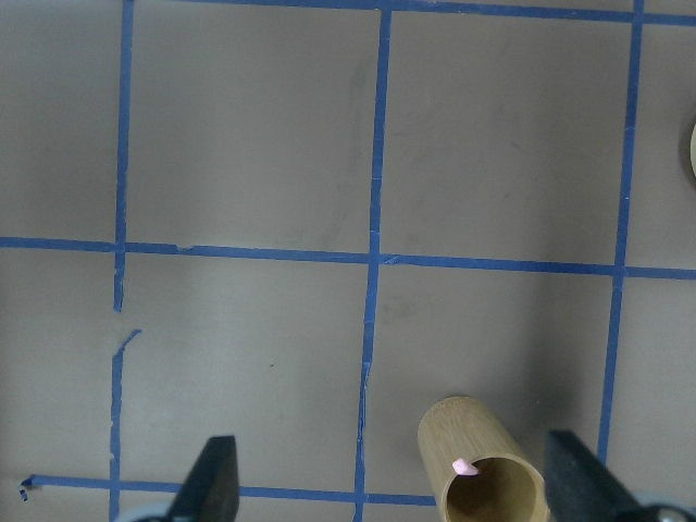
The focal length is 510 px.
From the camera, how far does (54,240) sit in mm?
487

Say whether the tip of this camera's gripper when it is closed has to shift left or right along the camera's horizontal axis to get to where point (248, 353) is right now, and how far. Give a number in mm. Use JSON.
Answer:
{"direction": "left", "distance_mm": 111}

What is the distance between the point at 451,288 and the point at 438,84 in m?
0.19

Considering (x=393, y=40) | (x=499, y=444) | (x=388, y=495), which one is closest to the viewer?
(x=499, y=444)

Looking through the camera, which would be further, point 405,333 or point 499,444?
point 405,333

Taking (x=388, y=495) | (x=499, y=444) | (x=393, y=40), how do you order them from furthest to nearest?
1. (x=388, y=495)
2. (x=393, y=40)
3. (x=499, y=444)

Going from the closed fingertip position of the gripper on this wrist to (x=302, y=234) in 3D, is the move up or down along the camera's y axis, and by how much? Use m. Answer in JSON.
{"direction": "up", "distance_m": 0.083}

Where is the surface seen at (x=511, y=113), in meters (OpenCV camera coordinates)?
(0.151, -0.138, 0.475)

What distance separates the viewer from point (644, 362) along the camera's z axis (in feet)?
1.61

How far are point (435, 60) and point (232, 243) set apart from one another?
0.844 feet

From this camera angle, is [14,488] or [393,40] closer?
[393,40]

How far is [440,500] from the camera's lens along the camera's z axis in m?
0.37

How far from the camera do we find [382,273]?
48.6cm

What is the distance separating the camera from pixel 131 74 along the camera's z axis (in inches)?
18.71

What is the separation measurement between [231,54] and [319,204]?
0.16 metres

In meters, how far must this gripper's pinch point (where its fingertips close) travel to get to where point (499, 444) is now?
0.27

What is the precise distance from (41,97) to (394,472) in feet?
1.63

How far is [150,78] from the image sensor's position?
47.5cm

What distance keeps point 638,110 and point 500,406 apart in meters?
0.31

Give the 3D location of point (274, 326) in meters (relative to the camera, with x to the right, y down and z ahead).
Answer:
(-0.073, 0.064, 0.490)

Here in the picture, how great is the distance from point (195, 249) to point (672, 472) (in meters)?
0.52

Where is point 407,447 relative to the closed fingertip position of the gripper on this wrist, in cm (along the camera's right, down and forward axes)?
(4.4, 12.6, 33.7)

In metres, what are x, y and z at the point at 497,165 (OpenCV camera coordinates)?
(0.139, -0.090, 0.478)

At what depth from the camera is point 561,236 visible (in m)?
0.48

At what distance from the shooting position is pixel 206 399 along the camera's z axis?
1.628ft

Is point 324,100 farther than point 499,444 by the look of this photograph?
Yes

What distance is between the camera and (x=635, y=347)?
489 mm
